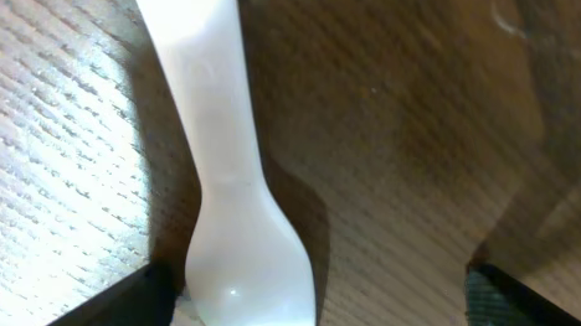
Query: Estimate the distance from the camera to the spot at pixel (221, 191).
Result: 77 millimeters
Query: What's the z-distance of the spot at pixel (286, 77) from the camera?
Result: 73 millimeters
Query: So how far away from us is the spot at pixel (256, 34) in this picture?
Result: 70 millimeters
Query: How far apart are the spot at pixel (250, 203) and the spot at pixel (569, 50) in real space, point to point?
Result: 65 millimeters
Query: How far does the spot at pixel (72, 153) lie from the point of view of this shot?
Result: 83 millimeters
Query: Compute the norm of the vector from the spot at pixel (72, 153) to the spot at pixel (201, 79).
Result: 34 millimeters
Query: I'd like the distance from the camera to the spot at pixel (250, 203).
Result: 78 millimeters
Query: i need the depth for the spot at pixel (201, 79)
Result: 69 millimeters
